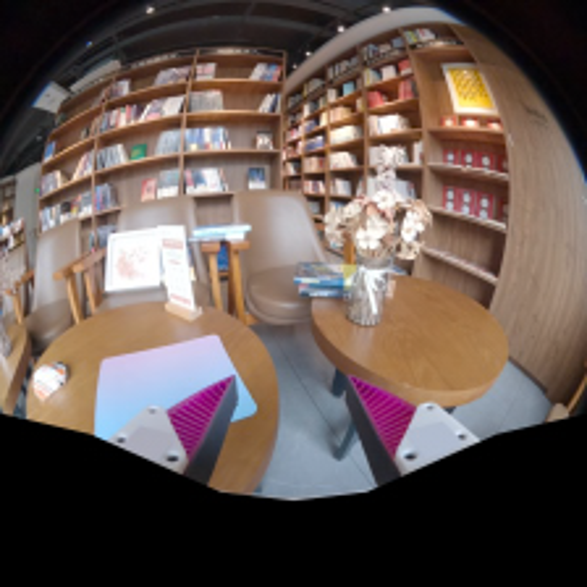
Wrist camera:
Give the depth of the upright picture board at (145, 258) relative to the camera.

870 mm

Give the depth of the pale blue rectangular mat at (163, 376) relative to the camera.

316 mm

Give the depth of pixel (420, 176) relative to the camera.

1747 mm

Give the depth of pixel (381, 281) relative to the camera.

450 mm

